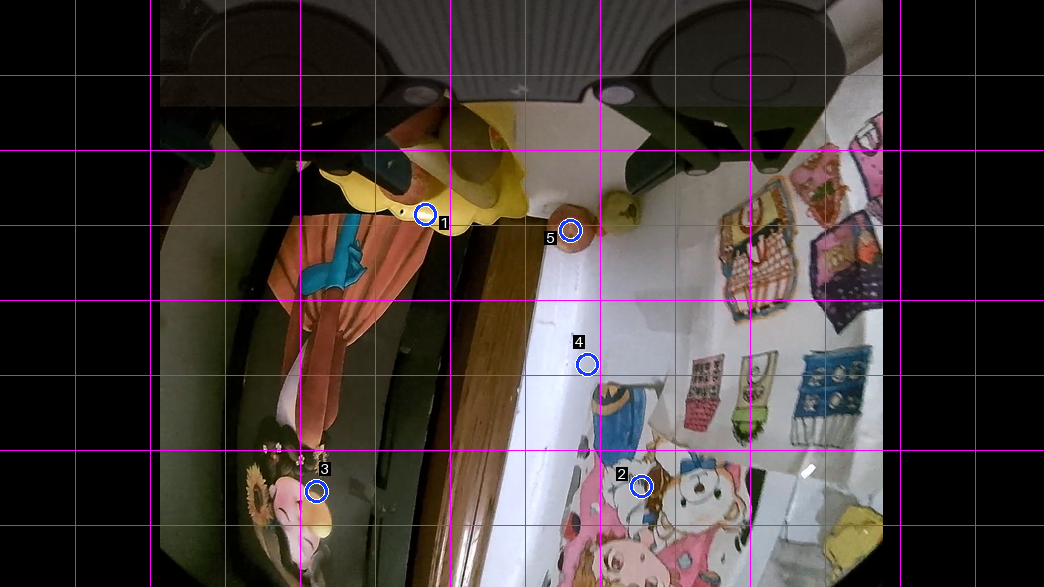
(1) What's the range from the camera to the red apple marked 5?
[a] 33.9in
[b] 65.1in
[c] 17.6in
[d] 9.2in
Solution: [c] 17.6in
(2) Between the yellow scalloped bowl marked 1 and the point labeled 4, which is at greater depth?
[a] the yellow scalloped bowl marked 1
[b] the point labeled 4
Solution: [b] the point labeled 4
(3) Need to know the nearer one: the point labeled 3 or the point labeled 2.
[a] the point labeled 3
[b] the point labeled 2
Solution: [b] the point labeled 2
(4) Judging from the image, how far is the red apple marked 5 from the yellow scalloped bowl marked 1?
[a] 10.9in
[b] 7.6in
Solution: [b] 7.6in
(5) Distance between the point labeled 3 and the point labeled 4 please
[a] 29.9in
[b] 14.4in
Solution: [a] 29.9in
